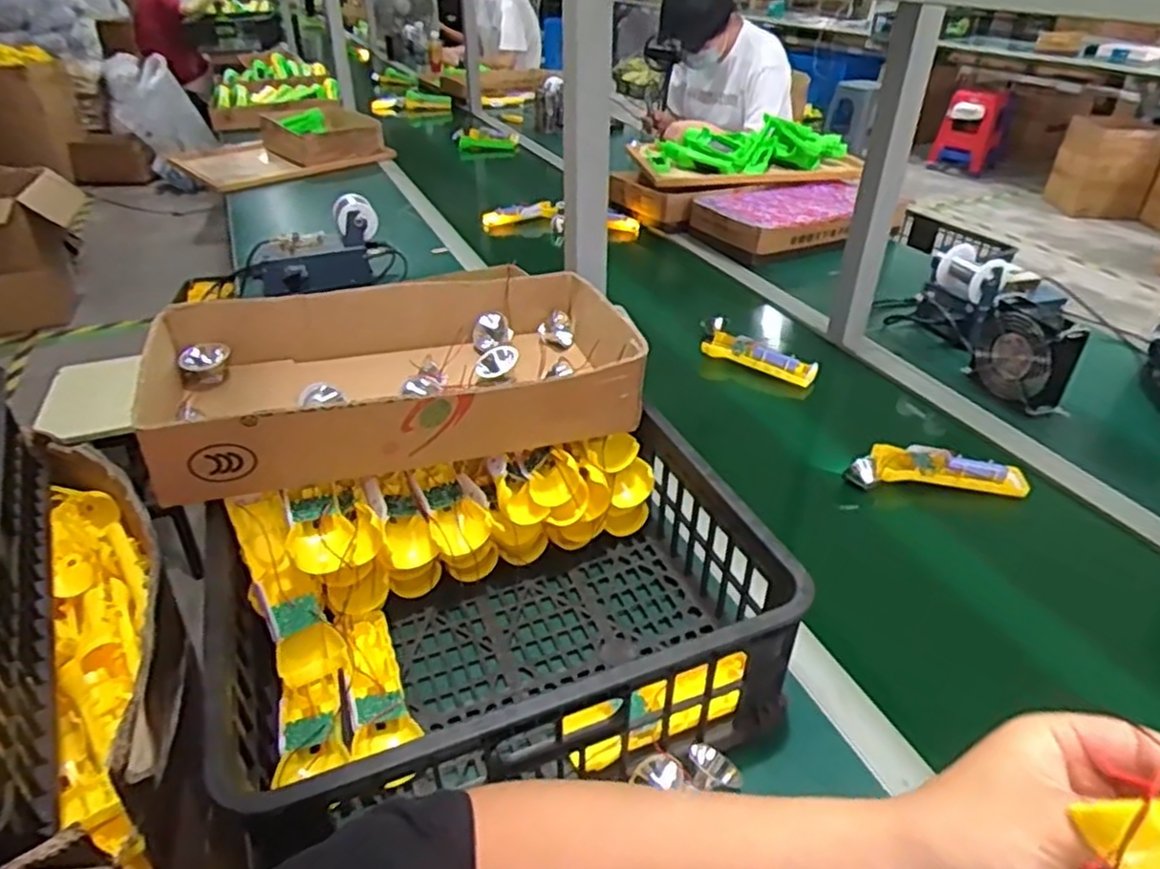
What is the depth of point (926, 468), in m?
0.83
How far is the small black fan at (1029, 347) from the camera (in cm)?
96.9
